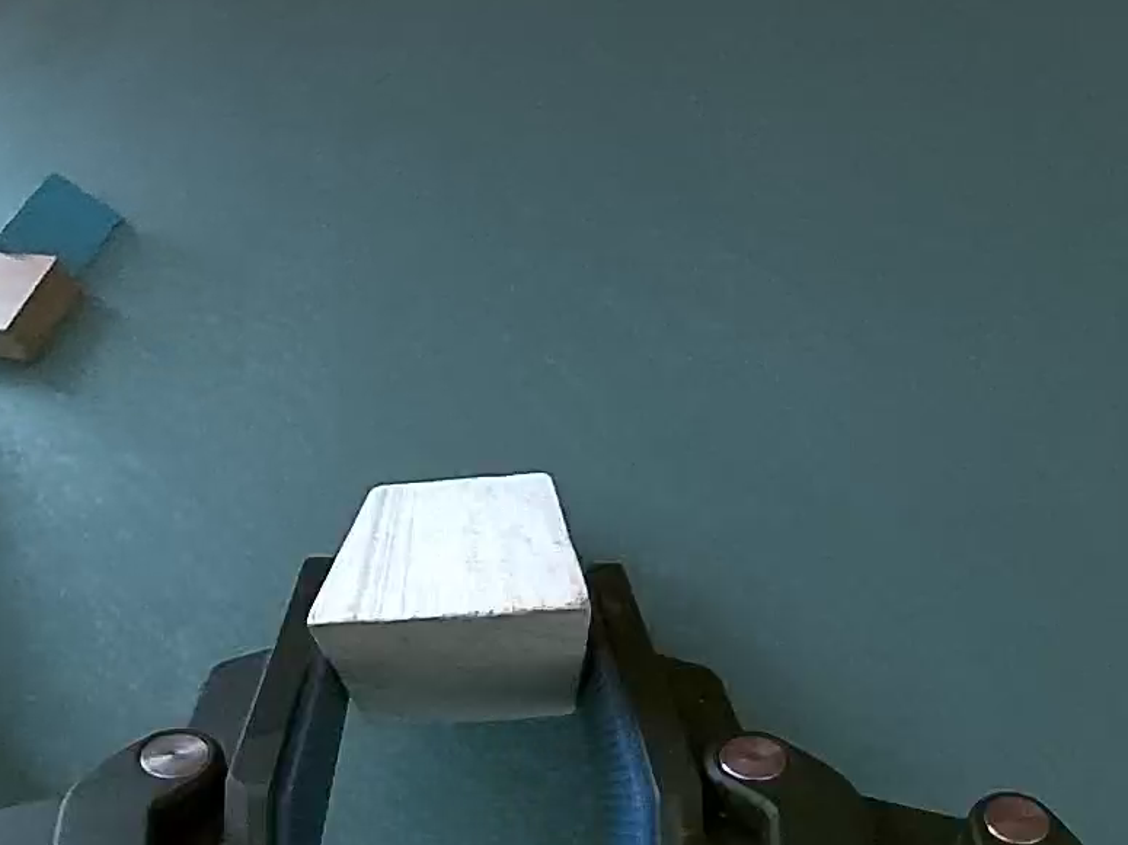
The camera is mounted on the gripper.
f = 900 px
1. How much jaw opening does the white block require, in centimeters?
3.1
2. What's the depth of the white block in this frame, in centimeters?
9.6
